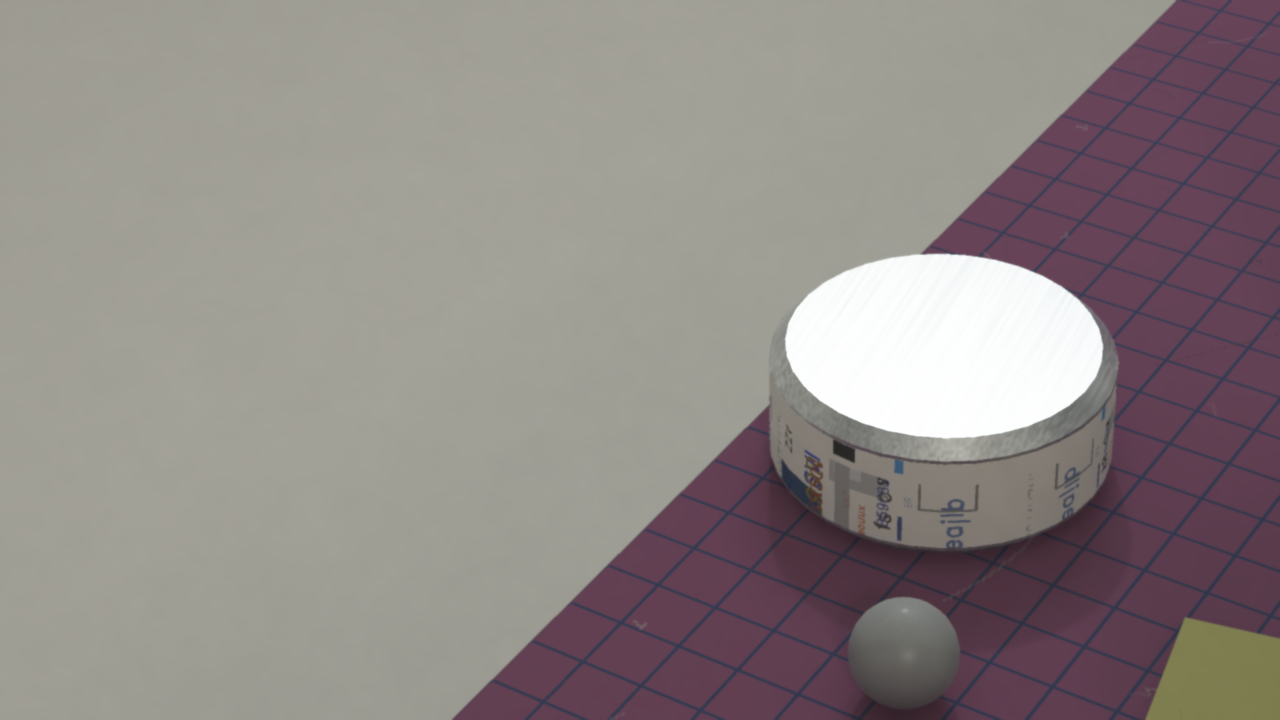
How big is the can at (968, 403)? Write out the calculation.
Actual size ≈ 8.3 cm
Edge pixels: (769, 403), (1115, 403)
Size in pixels = 1115 - 769 = 346 px
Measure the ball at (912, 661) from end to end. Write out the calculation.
Actual size ≈ 2.5 cm
Edge pixels: (864, 613), (943, 692)
Size in pixels = sqrt((943 - 864)^2 + (692 - 613)^2) = 112 px
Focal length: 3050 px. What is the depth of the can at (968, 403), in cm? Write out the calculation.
Depth = focal length * actual size / size in pixels = 3050 * 8.3 / 346 = 73.2 cm
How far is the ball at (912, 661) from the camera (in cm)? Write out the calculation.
Depth = focal length * actual size / size in pixels = 3050 * 2.5 / 112 = 68.1 cm
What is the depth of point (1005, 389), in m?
0.726
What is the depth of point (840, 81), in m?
2.189
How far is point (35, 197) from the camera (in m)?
2.095
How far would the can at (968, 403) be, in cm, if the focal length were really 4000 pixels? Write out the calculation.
Depth = focal length * actual size / size in pixels = 4000 * 8.3 / 346 = 96.0 cm
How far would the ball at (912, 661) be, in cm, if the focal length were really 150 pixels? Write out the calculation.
Depth = focal length * actual size / size in pixels = 150 * 2.5 / 112 = 3.3 cm
